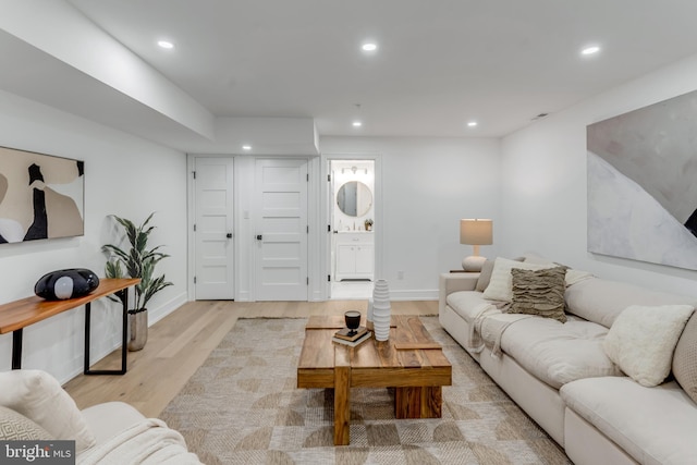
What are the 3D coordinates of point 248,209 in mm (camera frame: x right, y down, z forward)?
(-1431, -328, 4965)

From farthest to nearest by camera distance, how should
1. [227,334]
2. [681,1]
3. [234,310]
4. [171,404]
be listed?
[234,310] → [227,334] → [171,404] → [681,1]

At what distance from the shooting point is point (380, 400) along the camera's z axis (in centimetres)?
241

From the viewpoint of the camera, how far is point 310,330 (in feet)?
8.52

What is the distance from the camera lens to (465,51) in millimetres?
2381

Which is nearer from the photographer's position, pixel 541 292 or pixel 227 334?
pixel 541 292

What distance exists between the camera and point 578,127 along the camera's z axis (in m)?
3.44

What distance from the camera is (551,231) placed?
3.88 m

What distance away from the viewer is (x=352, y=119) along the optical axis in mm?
4062

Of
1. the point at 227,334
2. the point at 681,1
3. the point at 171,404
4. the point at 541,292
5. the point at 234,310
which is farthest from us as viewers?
the point at 234,310

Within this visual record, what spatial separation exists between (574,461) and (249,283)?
4178mm

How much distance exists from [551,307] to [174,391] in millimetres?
2965

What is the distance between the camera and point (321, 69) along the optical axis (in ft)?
8.78

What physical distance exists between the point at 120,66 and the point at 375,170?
3334 mm

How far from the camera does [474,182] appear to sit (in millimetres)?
5062

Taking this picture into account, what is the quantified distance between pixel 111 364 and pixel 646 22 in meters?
4.56

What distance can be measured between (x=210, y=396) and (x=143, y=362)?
994mm

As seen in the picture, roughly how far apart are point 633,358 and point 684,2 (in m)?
1.89

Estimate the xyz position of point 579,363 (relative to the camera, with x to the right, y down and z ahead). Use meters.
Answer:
(1.31, 0.74, 1.95)

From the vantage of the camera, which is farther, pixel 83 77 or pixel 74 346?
pixel 74 346

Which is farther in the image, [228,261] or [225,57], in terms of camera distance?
[228,261]

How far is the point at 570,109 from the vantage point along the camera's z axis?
3.57m

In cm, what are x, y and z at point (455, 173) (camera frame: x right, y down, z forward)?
(157, -86, 505)
